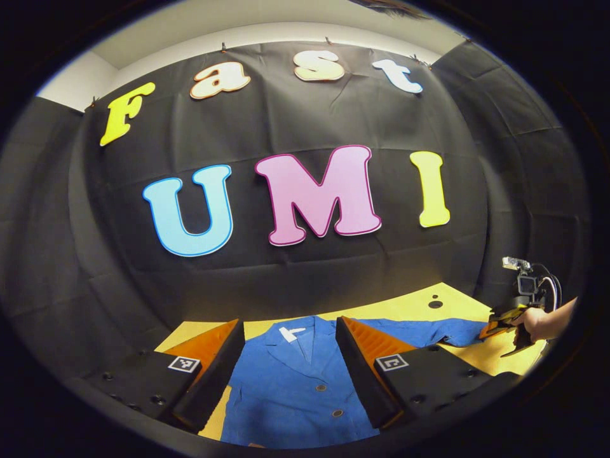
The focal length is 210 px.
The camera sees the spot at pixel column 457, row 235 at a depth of 0.667 meters.
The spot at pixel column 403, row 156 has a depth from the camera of 0.609 meters.
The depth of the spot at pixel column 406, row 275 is 0.674 meters.
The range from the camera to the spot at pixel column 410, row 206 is 0.633 meters.
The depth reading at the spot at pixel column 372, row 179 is 0.608 meters.
